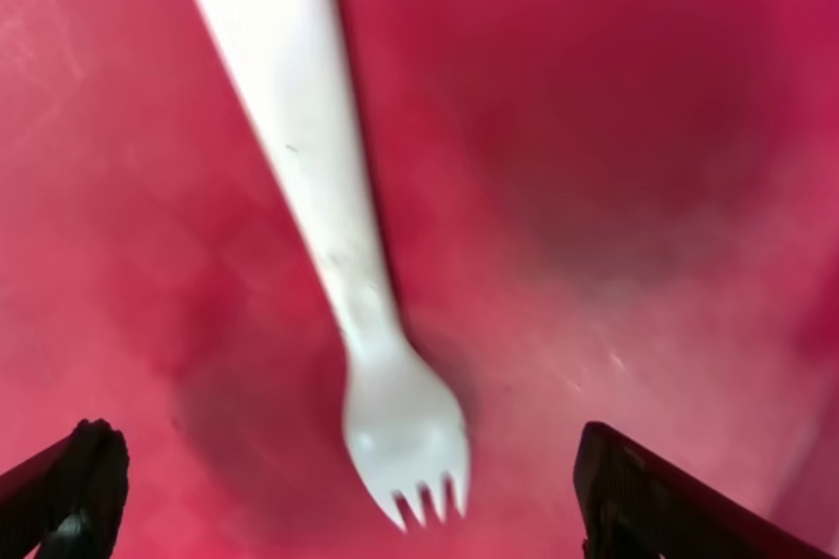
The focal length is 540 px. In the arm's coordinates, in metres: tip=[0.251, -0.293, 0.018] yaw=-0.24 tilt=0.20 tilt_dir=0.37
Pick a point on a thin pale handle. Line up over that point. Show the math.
Thin pale handle: at (268, 0)
Going straight down, the gripper lands at: (329, 373)
Offset right in the picture: about -0.010 m
Offset up in the picture: about 0.074 m
Picture right, in the arm's axes = (cos(yaw), sin(yaw)) = (cos(-0.24), sin(-0.24)) = (0.971, -0.238)
Picture up, in the arm's axes = (-sin(yaw), cos(yaw)) = (0.238, 0.971)
Move = offset right * picture right + offset up * picture up = -0.010 * (0.971, -0.238) + 0.074 * (0.238, 0.971) = (0.008, 0.074) m
Goal = tip + move = (0.251, -0.293) + (0.008, 0.074) = (0.259, -0.219) m
Distance to move = sqrt(0.008^2 + 0.074^2) = 0.074 m
Lined up already (within 0.02 m)? 0.074 >= 0.02, so no
